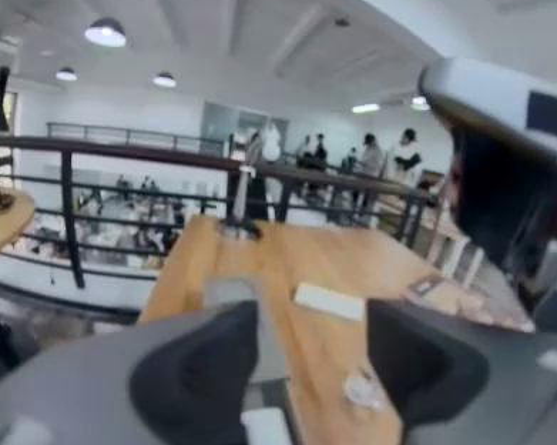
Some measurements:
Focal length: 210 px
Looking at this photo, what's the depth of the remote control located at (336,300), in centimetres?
Approximately 50.1 centimetres.
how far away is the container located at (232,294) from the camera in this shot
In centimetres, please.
About 42.1 centimetres.
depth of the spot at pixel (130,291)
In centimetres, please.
Looks like 133.6 centimetres.
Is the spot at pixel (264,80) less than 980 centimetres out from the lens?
yes
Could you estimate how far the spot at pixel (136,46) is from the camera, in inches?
165.2 inches, roughly.
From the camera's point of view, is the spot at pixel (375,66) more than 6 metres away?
no
